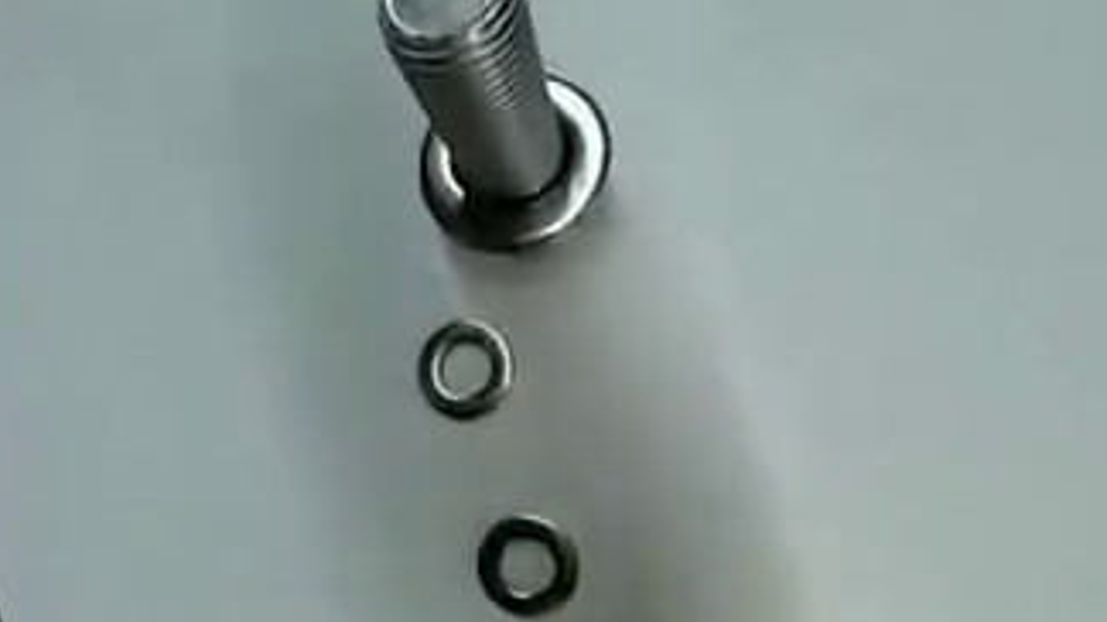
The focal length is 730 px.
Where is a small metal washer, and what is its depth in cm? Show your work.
Location: (466, 333)
Endpoints: (464, 322), (464, 418)
Apparent span = 418 - 322 = 96 px
Actual span ≈ 1.9 cm
Depth = focal length · actual span / apparent span = 730 · 1.9 / 96 = 14.4 cm
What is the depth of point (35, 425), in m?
0.14
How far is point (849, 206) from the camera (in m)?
0.14
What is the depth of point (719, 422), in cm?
13.7
